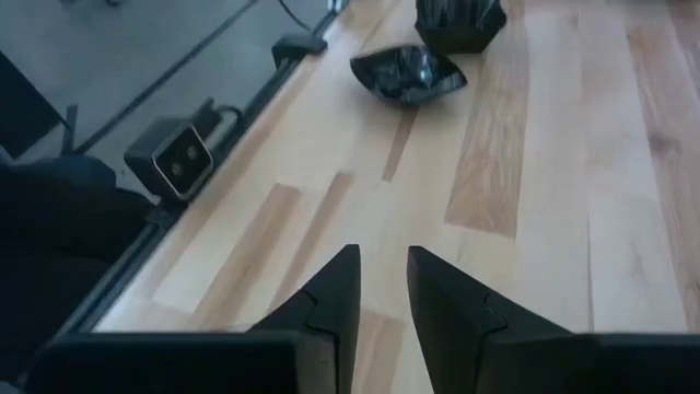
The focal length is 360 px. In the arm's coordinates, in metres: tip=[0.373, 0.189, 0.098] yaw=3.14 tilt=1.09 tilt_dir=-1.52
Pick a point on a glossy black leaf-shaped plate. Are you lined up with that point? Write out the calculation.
Glossy black leaf-shaped plate: at (409, 76)
Going straight down, the gripper lands at: (389, 368)
Error right in the picture: about 0.036 m
Error up in the picture: about 0.241 m
Picture right, in the arm's axes = (cos(yaw), sin(yaw)) = (cos(3.14), sin(3.14)) = (-1.000, 0.002)
Picture up, in the arm's axes = (-sin(yaw), cos(yaw)) = (-0.002, -1.000)
Move = error right * picture right + error up * picture up = 0.036 * (-1.000, 0.002) + 0.241 * (-0.002, -1.000) = (-0.036, -0.241) m
Target = tip + move = (0.373, 0.189) + (-0.036, -0.241) = (0.337, -0.052) m
Distance to move = sqrt((-0.036)^2 + (-0.241)^2) = 0.244 m
Lined up (within 0.02 m)? 0.244 >= 0.02, so no
